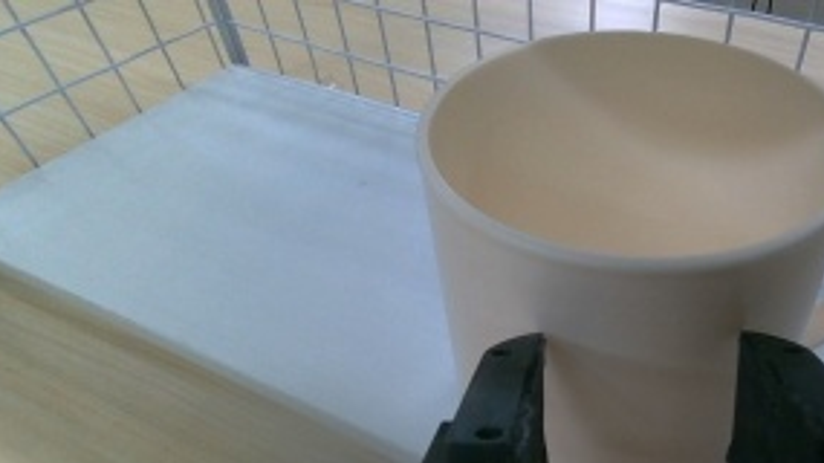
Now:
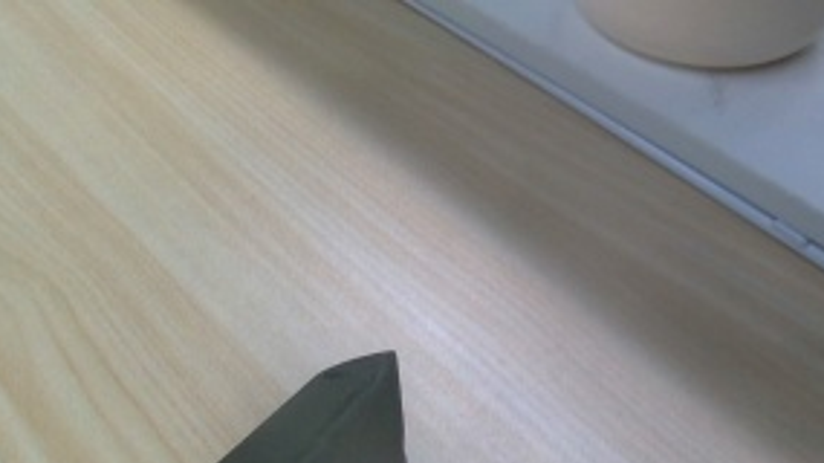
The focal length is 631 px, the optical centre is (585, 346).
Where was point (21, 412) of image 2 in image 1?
out of view
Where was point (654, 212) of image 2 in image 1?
out of view
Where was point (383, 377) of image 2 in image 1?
on the gripper
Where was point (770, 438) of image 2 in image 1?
out of view
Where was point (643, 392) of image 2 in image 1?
out of view
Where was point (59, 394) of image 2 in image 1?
out of view
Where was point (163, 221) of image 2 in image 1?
out of view
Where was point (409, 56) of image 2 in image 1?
out of view
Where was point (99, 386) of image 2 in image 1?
out of view
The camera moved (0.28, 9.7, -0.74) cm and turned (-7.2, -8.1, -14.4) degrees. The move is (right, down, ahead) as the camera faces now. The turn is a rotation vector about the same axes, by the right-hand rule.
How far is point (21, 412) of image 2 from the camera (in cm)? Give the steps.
Match in image 1: out of view, so can't triangulate
Depth by eye ~ 13.0 cm
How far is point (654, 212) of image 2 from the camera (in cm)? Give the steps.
Match in image 1: out of view, so can't triangulate
Depth by eye ~ 17.1 cm
